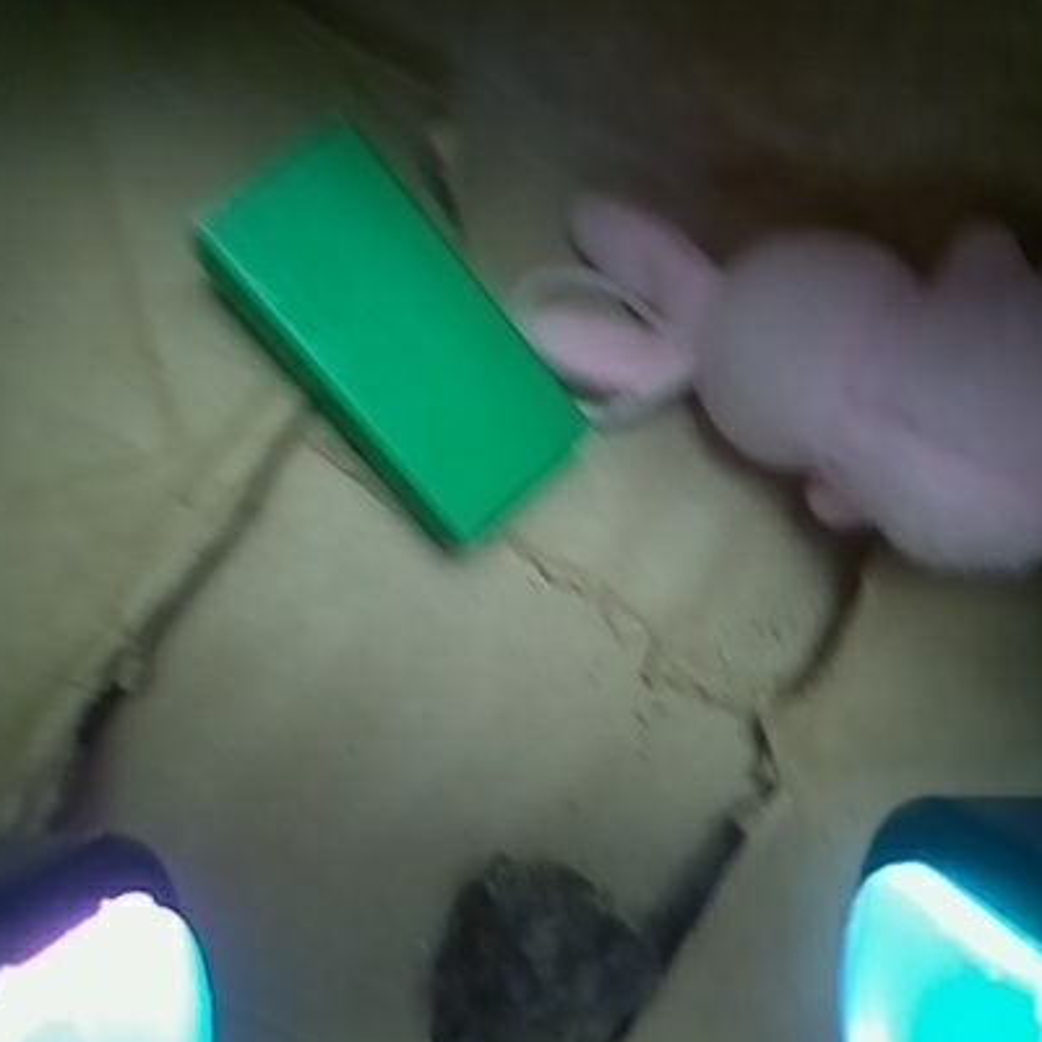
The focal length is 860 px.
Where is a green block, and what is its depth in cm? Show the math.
Pixel: (321, 248)
Edges: (317, 396), (470, 272)
Apparent size = √((470 − 317)² + (396 − 272)²) = 197 px
Actual size ≈ 3.2 cm
Distance from the camera = focal length × actual size ÷ apparent size = 860 × 3.2 ÷ 197 = 14.0 cm
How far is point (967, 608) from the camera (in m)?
0.15
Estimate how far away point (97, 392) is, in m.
0.14
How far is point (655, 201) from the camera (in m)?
0.15
